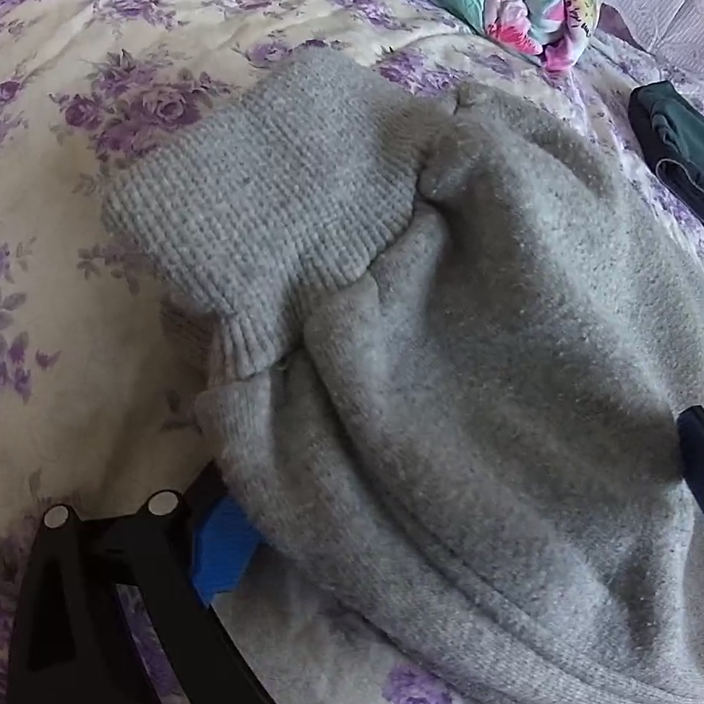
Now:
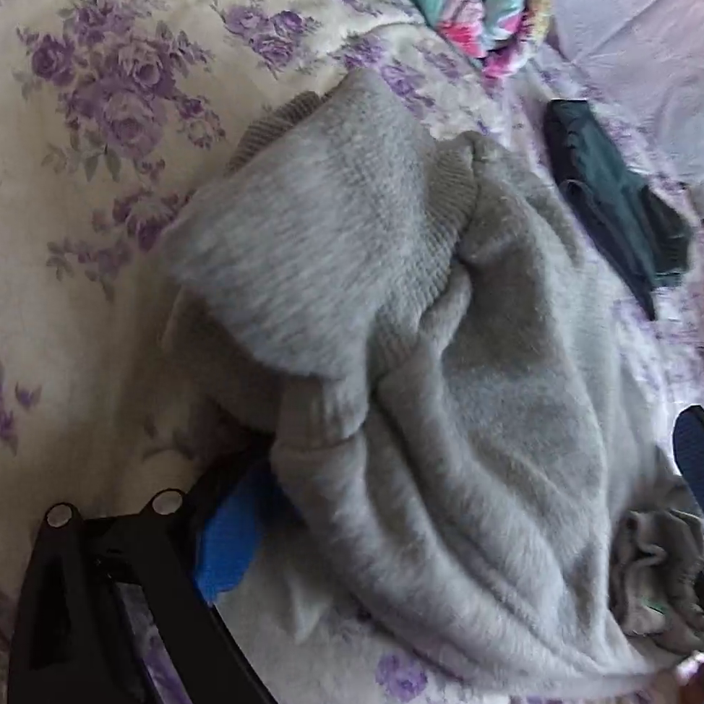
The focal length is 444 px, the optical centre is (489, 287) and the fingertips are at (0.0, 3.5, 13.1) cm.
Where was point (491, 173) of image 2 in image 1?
[477, 114]
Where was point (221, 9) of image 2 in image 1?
[244, 50]
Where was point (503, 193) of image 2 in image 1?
[471, 123]
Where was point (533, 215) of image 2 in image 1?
[512, 140]
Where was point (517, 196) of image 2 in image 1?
[493, 127]
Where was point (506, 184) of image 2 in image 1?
[494, 121]
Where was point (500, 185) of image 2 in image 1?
[481, 119]
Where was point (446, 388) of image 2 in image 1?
[406, 337]
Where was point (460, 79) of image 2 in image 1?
[515, 74]
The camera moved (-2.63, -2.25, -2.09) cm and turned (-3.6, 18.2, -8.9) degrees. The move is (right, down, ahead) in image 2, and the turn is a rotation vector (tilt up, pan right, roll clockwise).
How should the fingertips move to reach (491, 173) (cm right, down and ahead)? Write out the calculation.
Same point in image 1: (477, 114)
Lens distortion: small
Without the rotation = (477, 114) rotated by (3.6, -18.2, 8.9) degrees = (360, 60)
Parallax in x = 360 - 491 = -131 px
Pixels from centre = 360 - 489 = -129 px
Depth = (focal length * move right - pixels from centre * move ahead) / parallax = (444 * (-2.63) - (-129) * (-2.09)) / (-131) = (-1167.72 - 269.61) / (-131) = -1437.33 / (-131) = 11.0 cm
Right of the camera = (x - centre x) * depth / focal length = (491 - 489) * 11.0 / 444 = 0.0 cm
Down from the camera = (y - centre y) * depth / focal length = (173 - 287) * 11.0 / 444 = -2.8 cm
From the fingertips = (right, down, depth) - fingertips = (0.0, -2.8, 11.0) - (0.0, 3.5, 13.1) = (0.0, -6.3, -2.1) cm
Between the fingers? no
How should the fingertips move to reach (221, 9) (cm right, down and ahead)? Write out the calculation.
Same point in image 1: (244, 50)
Lens distortion: noticeable, but triangulation still works here
Without the rotation = (244, 50) rotated by (3.6, -18.2, 8.9) degrees = (55, -120)
Parallax in x = 55 - 221 = -166 px
Pixels from centre = 55 - 489 = -434 px
Depth = (focal length * move right - pixels from centre * move ahead) / parallax = (444 * (-2.63) - (-434) * (-2.09)) / (-166) = (-1167.72 - 907.06) / (-166) = -2074.78 / (-166) = 12.5 cm
Right of the camera: about -10.6 cm
Down from the camera: about -11.0 cm
From the fingertips = (right, down, depth) - fingertips = (-10.6, -11.0, 12.5) - (0.0, 3.5, 13.1) = (-10.6, -14.5, -0.6) cm
Between the fingers? no
